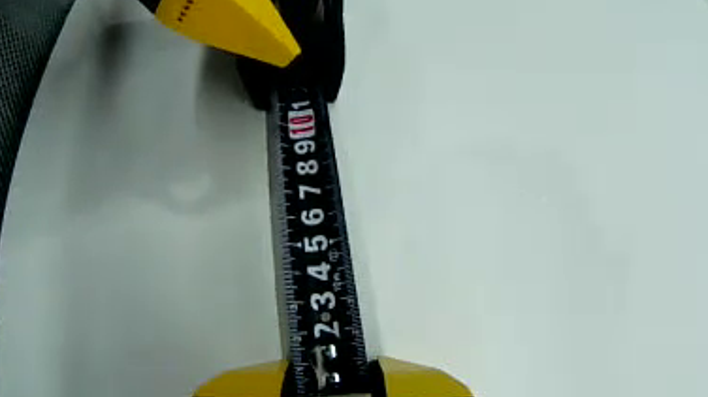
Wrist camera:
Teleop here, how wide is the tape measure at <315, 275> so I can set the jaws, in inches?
0.9 in
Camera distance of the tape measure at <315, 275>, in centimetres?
12.6 cm
